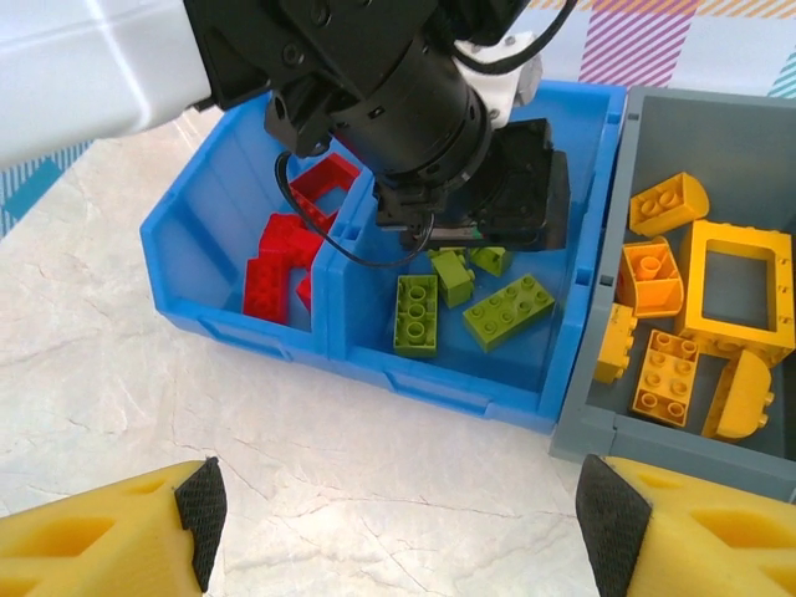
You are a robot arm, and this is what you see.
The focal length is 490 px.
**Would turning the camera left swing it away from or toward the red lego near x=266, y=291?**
toward

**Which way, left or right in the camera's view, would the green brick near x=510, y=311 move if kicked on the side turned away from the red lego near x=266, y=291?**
left

